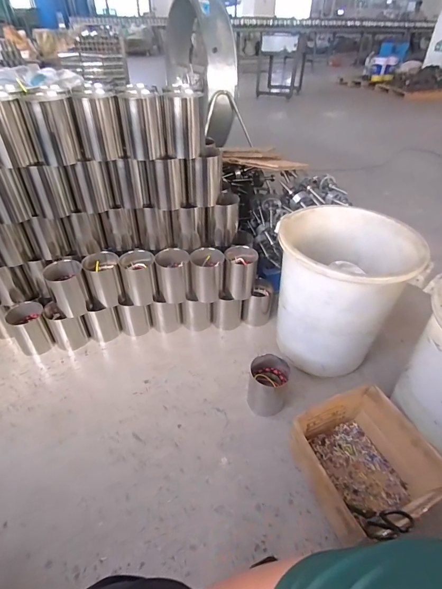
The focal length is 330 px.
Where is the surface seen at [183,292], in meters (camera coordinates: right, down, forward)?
(-0.139, -0.007, 1.213)

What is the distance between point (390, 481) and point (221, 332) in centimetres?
74.0

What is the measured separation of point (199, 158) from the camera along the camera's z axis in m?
1.031

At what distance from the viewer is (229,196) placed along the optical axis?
1220 mm

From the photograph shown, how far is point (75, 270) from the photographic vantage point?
114.6cm

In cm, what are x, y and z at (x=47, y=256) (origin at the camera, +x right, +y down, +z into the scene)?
(-60.1, -13.1, 113.1)

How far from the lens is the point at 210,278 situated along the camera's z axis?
117.5 cm

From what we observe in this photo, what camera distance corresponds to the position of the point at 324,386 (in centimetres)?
110.4

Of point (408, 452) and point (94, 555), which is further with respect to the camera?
point (408, 452)

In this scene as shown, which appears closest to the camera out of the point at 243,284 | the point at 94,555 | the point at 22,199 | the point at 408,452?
the point at 94,555

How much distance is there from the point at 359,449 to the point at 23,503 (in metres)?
0.923

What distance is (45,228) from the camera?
1.068 metres

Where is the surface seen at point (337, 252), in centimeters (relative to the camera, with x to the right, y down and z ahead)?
(42.1, -15.0, 117.7)

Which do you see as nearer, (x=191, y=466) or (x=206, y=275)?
(x=191, y=466)

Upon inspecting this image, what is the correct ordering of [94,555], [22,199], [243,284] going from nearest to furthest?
[94,555] < [22,199] < [243,284]

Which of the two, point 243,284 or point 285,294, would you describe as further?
point 243,284

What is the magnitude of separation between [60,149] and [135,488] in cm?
96.2

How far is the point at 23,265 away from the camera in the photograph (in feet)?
3.716

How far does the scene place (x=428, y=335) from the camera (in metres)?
0.801

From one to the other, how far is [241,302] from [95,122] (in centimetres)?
77.2

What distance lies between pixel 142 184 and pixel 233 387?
74.1 cm

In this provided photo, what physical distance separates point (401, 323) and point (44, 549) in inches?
52.78

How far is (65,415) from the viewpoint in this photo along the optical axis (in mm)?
1029
